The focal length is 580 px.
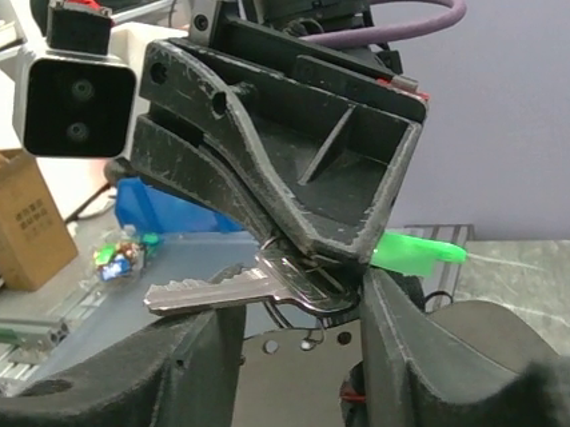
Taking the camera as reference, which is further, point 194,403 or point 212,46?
point 212,46

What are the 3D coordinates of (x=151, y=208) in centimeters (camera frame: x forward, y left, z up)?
(99.2, 22.2, 0.8)

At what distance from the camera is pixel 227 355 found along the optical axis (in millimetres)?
115

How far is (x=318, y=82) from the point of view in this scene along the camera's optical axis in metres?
0.20

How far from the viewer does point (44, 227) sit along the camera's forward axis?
2806 millimetres

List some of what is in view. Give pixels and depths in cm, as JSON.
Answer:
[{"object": "bright green tag", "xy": [422, 248], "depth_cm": 15.5}]

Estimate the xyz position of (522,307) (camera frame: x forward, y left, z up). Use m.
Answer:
(0.629, -0.266, -0.105)

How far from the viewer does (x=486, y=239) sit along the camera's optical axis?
780 mm

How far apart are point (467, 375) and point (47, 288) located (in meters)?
2.92

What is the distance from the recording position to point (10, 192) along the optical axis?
264.6 centimetres

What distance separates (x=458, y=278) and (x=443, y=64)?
0.854 ft

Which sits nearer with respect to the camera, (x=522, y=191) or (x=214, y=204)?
(x=214, y=204)

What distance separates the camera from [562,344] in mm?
564

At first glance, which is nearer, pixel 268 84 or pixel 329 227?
pixel 329 227

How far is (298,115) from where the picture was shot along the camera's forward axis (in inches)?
7.99

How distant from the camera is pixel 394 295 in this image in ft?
0.38

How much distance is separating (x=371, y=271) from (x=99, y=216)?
3.19 meters
